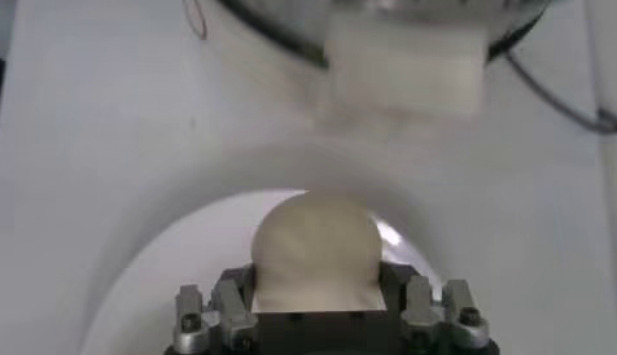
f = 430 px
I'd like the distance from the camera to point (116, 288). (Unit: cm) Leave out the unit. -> 33
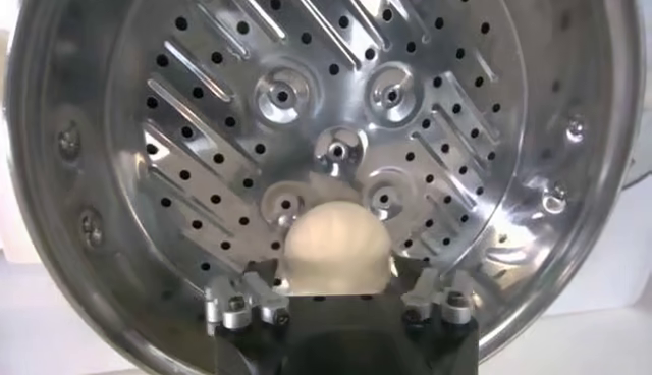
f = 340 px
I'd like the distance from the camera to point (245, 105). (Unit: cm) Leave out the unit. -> 21
